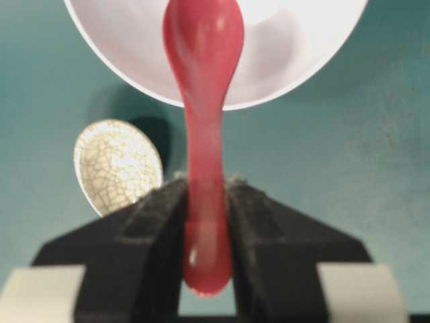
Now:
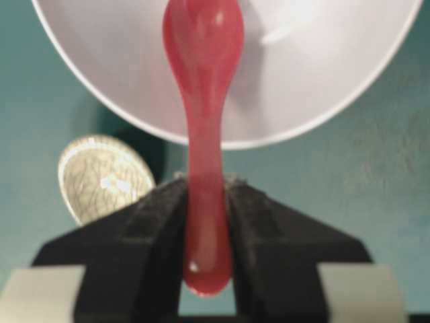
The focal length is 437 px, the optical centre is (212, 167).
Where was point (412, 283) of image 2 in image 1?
[402, 259]
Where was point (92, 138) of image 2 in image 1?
[105, 123]
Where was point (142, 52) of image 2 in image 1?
[150, 38]
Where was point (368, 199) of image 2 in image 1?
[356, 176]
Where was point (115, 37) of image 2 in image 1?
[127, 24]
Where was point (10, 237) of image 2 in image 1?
[27, 227]
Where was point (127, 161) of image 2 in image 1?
[136, 146]
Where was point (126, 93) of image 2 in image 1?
[136, 70]
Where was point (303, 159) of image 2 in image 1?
[294, 139]
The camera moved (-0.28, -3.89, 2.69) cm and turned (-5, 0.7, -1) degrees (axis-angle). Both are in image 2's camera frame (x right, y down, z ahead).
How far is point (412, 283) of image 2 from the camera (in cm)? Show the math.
In image 1: (402, 259)
Lens distortion: small
Without the rotation = (402, 259) rotated by (5, -0.7, 1) degrees = (392, 223)
Parallax in y = 223 - 283 = -60 px
Pixels from centre = 223 - 167 = 56 px
Depth = (focal length * move down - pixels from centre * move ahead) / parallax = (437 * (-3.89) - 56 * 2.69) / (-60) = (-1699.93 - 150.64) / (-60) = -1850.57 / (-60) = 30.8 cm
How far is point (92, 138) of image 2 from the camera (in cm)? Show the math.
In image 1: (105, 123)
Lens distortion: small
Without the rotation = (105, 123) rotated by (5, -0.7, 1) degrees = (99, 82)
Parallax in y = 82 - 138 = -56 px
Pixels from centre = 82 - 167 = -85 px
Depth = (focal length * move down - pixels from centre * move ahead) / parallax = (437 * (-3.89) - (-85) * 2.69) / (-56) = (-1699.93 - (-228.65)) / (-56) = -1471.28 / (-56) = 26.3 cm
